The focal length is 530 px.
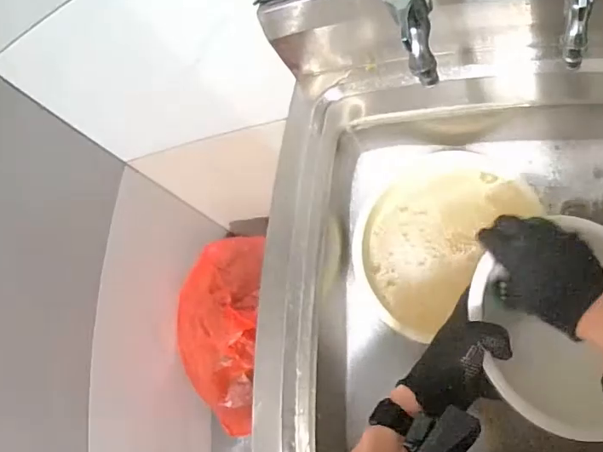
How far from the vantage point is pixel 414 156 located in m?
0.72

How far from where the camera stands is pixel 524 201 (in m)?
0.63

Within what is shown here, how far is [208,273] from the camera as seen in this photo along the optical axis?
3.533 feet

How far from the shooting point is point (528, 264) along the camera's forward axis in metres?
0.47

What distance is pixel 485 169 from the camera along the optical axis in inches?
26.10

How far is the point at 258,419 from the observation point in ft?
1.83

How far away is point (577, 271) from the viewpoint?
44.9 cm

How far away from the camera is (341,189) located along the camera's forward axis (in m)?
0.69

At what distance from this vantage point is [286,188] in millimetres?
659
